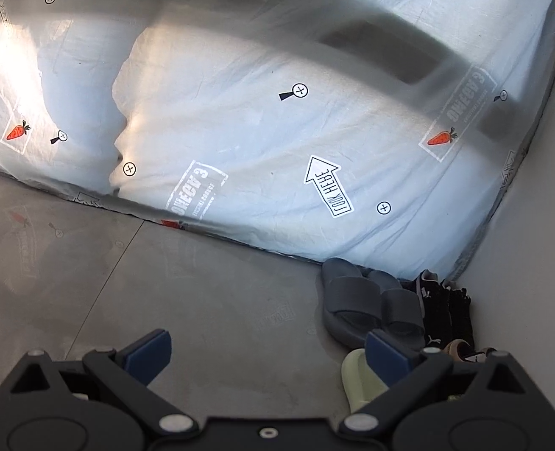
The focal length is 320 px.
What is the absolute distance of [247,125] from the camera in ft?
1.816

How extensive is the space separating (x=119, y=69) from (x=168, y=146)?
0.181m

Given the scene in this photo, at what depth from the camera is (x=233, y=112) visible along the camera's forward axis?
540 mm

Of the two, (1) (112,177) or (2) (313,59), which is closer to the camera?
(2) (313,59)

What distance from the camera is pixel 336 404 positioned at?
0.383 m

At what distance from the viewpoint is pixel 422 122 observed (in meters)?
0.534

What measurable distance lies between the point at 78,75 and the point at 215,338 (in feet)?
1.746

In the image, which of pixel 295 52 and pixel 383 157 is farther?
pixel 383 157

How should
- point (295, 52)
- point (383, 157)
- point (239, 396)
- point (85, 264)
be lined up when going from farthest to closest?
1. point (383, 157)
2. point (295, 52)
3. point (85, 264)
4. point (239, 396)

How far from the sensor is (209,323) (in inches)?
17.34

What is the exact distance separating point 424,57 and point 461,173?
0.262 m

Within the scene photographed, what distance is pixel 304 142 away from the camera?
0.570 m

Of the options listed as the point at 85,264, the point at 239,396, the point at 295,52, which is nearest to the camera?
the point at 239,396

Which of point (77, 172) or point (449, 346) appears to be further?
point (77, 172)

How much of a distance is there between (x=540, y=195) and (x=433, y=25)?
1.407 ft

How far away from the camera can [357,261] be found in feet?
2.294

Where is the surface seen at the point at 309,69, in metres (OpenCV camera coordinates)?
(0.057, -0.274, 0.509)

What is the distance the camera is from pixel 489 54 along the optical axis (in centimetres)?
46.6

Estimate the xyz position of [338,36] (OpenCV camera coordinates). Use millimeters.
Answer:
(107, -333, 480)

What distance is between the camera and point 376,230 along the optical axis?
2.141 feet

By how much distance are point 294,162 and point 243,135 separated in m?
0.106

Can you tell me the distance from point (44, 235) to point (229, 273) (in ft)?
1.149

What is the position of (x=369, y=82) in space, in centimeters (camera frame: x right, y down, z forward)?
(16.6, -26.3, 52.1)
